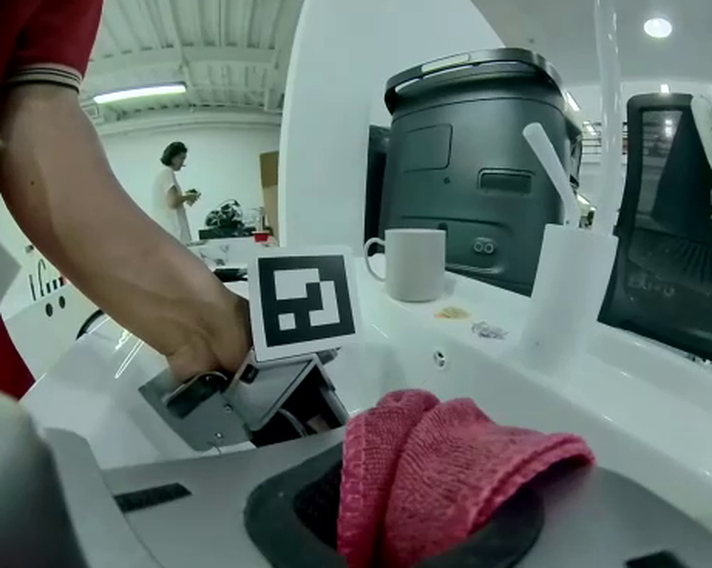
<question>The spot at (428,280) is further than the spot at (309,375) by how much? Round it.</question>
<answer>Around 0.16m.</answer>
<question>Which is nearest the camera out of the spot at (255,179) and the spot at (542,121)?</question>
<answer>The spot at (542,121).</answer>
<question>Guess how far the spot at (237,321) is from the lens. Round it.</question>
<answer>Around 0.14m.</answer>
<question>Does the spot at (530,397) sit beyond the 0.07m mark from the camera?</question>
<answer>Yes.</answer>
